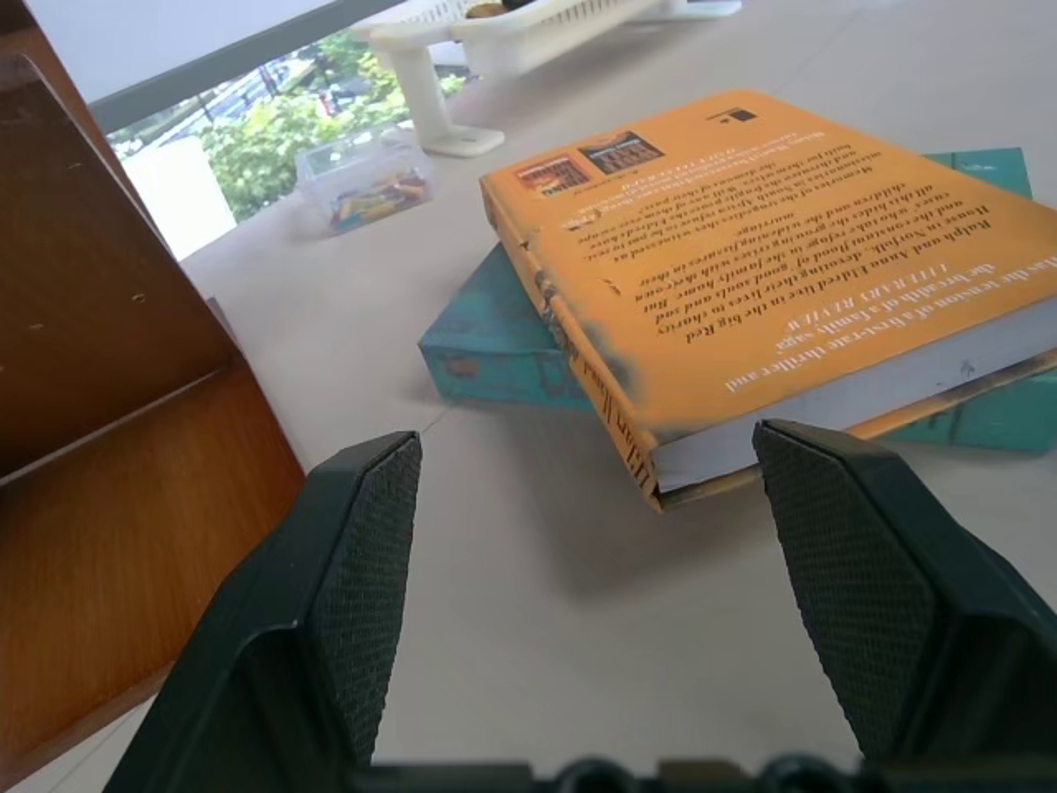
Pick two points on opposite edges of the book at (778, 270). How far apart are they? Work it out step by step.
Real size ~ 14.9 cm
Endpoints: (561, 345), (1008, 192)
Apparent size = sqrt((1008 - 561)**2 + (345 - 192)**2) = 472 px
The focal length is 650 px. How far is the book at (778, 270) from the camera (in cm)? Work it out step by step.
Distance from the camera = focal length * real size / apparent size = 650 * 14.9 / 472 = 20.5 cm
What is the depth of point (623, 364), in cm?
18.6
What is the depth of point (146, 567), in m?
0.242
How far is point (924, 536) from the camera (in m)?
0.066
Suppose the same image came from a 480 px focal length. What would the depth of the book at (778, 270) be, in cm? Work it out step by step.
Distance from the camera = focal length * real size / apparent size = 480 * 14.9 / 472 = 15.2 cm
